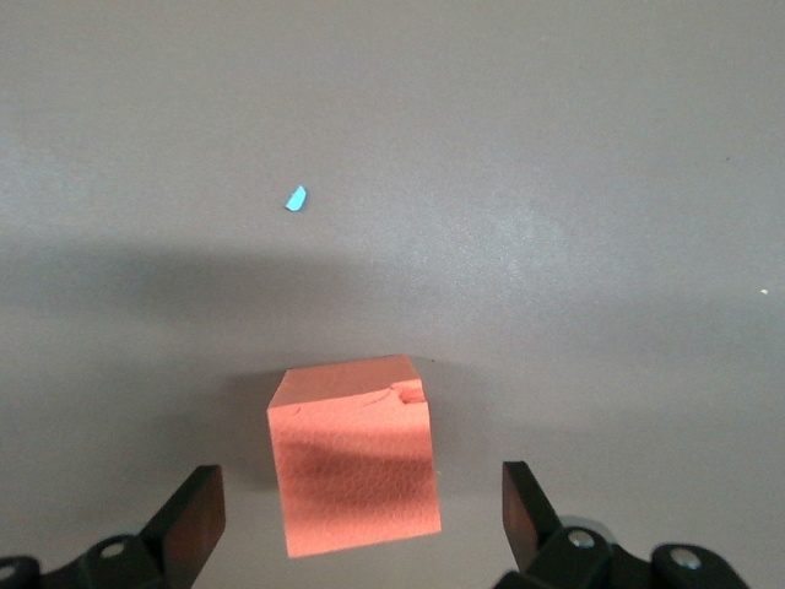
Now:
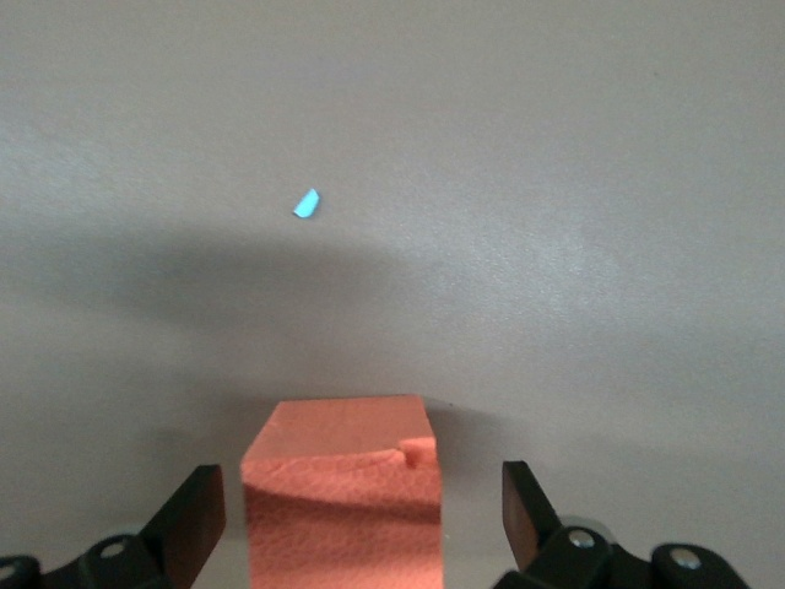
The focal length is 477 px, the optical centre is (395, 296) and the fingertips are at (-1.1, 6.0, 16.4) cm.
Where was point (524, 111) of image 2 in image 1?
[474, 106]
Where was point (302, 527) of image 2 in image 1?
[321, 461]
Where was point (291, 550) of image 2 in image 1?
[314, 486]
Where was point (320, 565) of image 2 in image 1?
[340, 501]
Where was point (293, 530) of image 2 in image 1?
[314, 465]
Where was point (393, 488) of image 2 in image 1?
[391, 422]
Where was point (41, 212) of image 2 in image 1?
[64, 224]
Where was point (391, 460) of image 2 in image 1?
[388, 398]
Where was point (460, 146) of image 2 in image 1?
[422, 140]
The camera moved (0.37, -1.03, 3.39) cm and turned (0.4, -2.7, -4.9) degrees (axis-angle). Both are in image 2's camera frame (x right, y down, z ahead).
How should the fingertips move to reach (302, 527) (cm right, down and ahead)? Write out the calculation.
Same point in image 1: (321, 461)
Lens distortion: small
With the camera's turn undone = (321, 461) rotated by (-0.4, 2.7, 4.9) degrees = (330, 458)
Parallax in y = 458 − 527 = -69 px
Pixels from centre = 458 − 296 = 162 px
Depth = (focal length × move down − pixels from centre × move ahead) ÷ parallax = (477 × (-1.03) − 162 × 3.39) ÷ (-69) = (-491.31 − 549.18) ÷ (-69) = -1040.49 ÷ (-69) = 15.1 cm
Right of the camera = (x − centre x) × depth ÷ focal length = (302 − 395) × 15.1 ÷ 477 = -2.9 cm
Down from the camera = (y − centre y) × depth ÷ focal length = (527 − 296) × 15.1 ÷ 477 = 7.3 cm
From the fingertips = (right, down, depth) − fingertips = (-2.9, 7.3, 15.1) − (-1.1, 6.0, 16.4) = (-1.8, 1.3, -1.3) cm
If I closed now, would that point be between the fingertips? maybe
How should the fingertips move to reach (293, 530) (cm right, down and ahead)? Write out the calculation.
Same point in image 1: (314, 465)
Lens distortion: small
With the camera's turn undone = (314, 465) rotated by (-0.4, 2.7, 4.9) degrees = (323, 461)
Parallax in y = 461 − 530 = -69 px
Pixels from centre = 461 − 296 = 165 px
Depth = (focal length × move down − pixels from centre × move ahead) ÷ parallax = (477 × (-1.03) − 165 × 3.39) ÷ (-69) = (-491.31 − 559.35) ÷ (-69) = -1050.66 ÷ (-69) = 15.2 cm
Right of the camera = (x − centre x) × depth ÷ focal length = (293 − 395) × 15.2 ÷ 477 = -3.3 cm
Down from the camera = (y − centre y) × depth ÷ focal length = (530 − 296) × 15.2 ÷ 477 = 7.5 cm
From the fingertips = (right, down, depth) − fingertips = (-3.3, 7.5, 15.2) − (-1.1, 6.0, 16.4) = (-2.2, 1.5, -1.2) cm
If I closed now, would that point be between the fingertips? maybe
